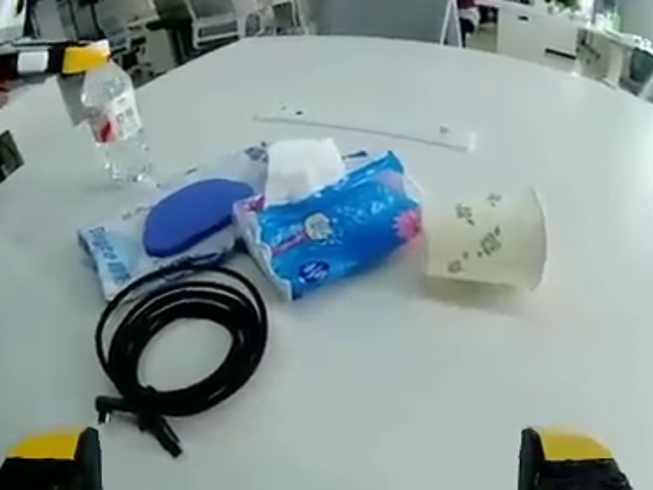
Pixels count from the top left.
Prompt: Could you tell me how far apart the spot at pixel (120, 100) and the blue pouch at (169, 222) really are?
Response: about 0.164 meters

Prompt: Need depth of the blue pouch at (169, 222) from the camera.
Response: about 0.321 meters

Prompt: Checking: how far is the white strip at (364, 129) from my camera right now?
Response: about 0.464 meters

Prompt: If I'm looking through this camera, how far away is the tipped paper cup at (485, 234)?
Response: about 0.226 meters

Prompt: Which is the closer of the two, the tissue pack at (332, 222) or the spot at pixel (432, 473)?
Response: the spot at pixel (432, 473)

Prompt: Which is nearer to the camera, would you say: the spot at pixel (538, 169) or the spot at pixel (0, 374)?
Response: the spot at pixel (0, 374)

